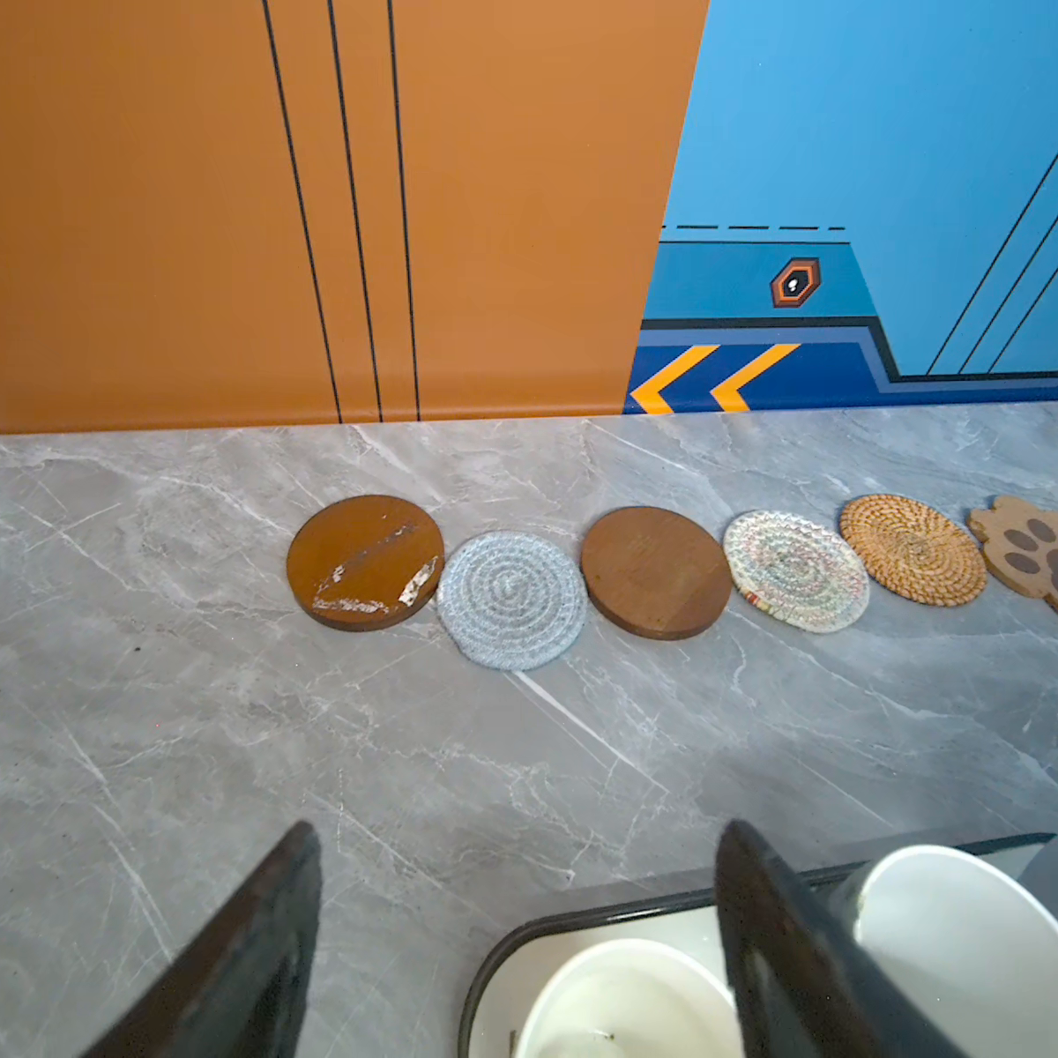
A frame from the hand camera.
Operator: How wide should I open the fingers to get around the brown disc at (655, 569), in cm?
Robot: Approximately 11 centimeters
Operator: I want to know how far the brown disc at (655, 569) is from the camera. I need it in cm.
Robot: Approximately 43 centimeters
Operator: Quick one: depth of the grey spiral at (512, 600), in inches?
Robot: Approximately 16 inches
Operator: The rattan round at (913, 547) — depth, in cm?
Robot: Approximately 47 centimeters
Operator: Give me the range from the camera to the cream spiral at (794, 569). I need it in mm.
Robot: Approximately 443 millimeters
